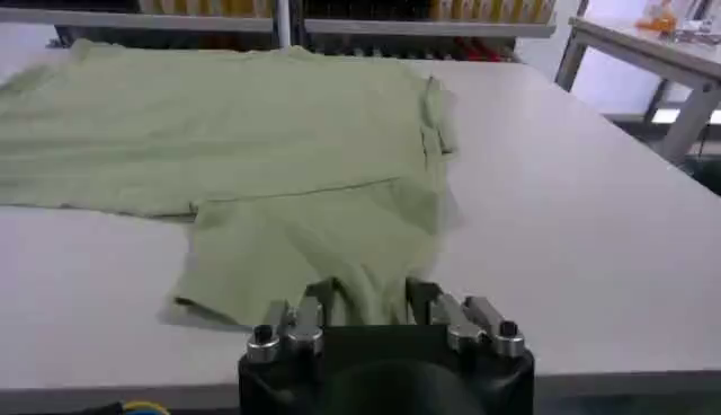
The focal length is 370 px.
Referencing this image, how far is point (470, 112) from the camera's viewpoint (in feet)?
1.377

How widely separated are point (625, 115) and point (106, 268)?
2.746 metres

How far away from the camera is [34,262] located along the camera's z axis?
219 millimetres

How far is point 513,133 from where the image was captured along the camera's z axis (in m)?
0.385

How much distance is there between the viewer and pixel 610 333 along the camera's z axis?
20.8 cm

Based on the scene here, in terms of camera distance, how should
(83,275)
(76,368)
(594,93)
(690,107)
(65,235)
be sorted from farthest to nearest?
(594,93)
(690,107)
(65,235)
(83,275)
(76,368)

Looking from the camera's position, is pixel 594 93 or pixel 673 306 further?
pixel 594 93

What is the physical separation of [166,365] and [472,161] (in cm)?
28.1

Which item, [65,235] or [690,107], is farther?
[690,107]

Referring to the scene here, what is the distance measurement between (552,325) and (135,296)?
0.762 feet

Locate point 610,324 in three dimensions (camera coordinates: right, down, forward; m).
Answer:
(0.141, 0.063, 0.213)

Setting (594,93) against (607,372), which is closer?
(607,372)

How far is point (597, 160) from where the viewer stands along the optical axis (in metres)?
0.353

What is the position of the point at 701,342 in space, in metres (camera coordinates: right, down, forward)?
(0.189, 0.071, 0.207)

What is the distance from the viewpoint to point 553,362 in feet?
0.630

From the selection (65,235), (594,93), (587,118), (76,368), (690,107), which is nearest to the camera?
(76,368)

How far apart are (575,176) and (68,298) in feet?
1.244

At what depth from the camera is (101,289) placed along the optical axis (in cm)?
20.4

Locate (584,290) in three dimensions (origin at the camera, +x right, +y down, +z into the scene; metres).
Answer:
(0.137, 0.047, 0.231)

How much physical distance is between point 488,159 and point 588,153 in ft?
0.350

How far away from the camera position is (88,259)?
0.222 meters

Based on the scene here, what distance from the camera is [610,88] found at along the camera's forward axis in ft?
7.040

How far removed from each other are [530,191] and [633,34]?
942 millimetres
